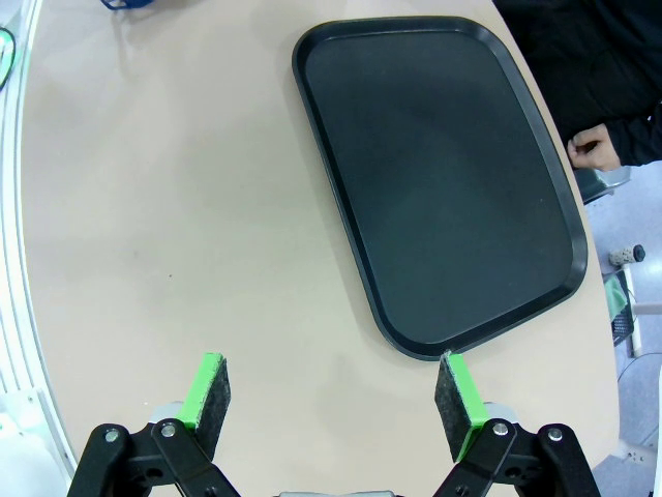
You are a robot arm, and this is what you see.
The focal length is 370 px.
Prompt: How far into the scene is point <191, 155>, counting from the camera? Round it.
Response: 31 cm

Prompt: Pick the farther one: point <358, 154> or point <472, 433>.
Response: point <358, 154>

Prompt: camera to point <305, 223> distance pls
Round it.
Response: 32 cm

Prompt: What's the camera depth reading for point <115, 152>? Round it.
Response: 30 cm

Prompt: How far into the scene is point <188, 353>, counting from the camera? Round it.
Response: 29 cm

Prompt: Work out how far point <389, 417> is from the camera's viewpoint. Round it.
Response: 31 cm

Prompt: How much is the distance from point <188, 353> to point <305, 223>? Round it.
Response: 15 cm

